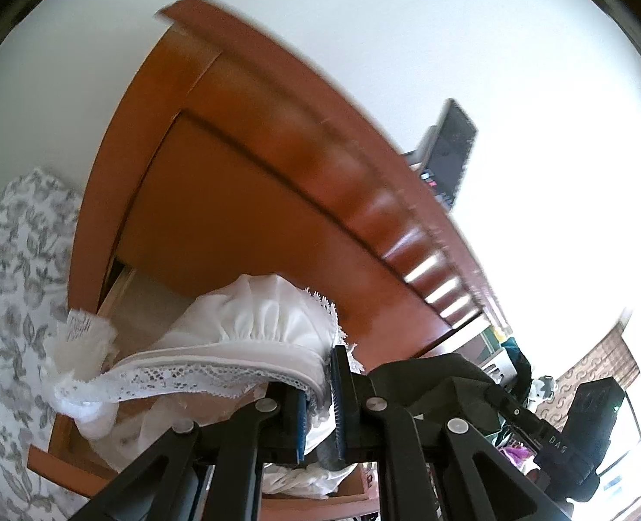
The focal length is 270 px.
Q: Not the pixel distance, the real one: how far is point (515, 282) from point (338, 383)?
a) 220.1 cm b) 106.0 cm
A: b)
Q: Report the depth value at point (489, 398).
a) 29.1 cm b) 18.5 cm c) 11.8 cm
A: b)
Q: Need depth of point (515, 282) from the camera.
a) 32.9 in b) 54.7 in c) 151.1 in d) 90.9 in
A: a)
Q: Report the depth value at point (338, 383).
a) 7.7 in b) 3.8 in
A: b)
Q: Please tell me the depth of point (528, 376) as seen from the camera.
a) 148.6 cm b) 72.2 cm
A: b)
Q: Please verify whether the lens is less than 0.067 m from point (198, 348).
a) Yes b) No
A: b)
